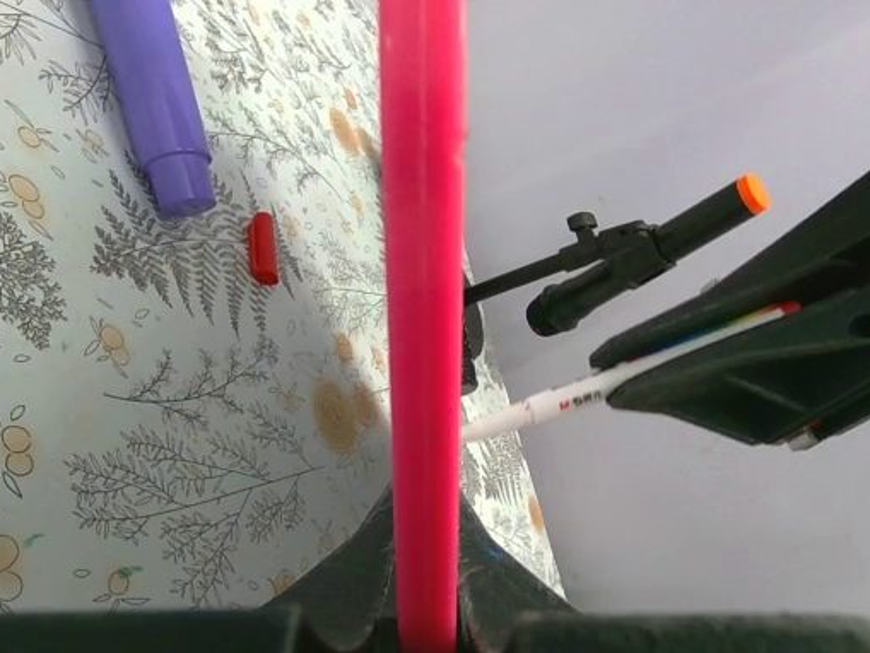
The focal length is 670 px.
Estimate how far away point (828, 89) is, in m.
0.659
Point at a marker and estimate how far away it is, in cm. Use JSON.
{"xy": [587, 392], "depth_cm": 22.6}
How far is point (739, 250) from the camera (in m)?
0.692
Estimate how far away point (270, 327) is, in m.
0.359
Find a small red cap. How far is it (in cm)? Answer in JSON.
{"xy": [264, 243], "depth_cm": 36.0}
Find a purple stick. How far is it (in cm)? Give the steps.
Pixel: (137, 29)
Opposite edges: (124, 113), (193, 94)
Size in the image = √((193 − 124)² + (113 − 94)²) = 72 px
Real size ≈ 3.1 cm
Distance from the camera = focal length × real size / size in the image = 670 × 3.1 / 72 = 28.8 cm
